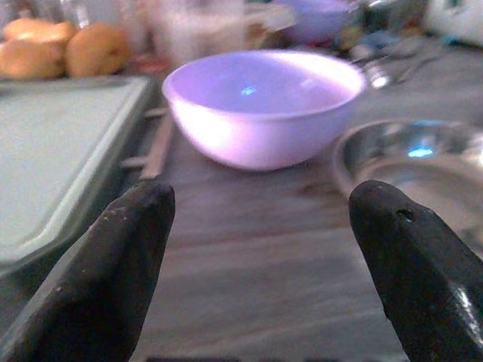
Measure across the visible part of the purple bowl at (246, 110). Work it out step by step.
Real size ≈ 11.3 cm
Endpoints: (171, 110), (351, 110)
Size in pixels = 351 − 171 = 180 px
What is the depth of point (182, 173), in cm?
22.8
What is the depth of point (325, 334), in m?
0.13
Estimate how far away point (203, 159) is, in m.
0.24
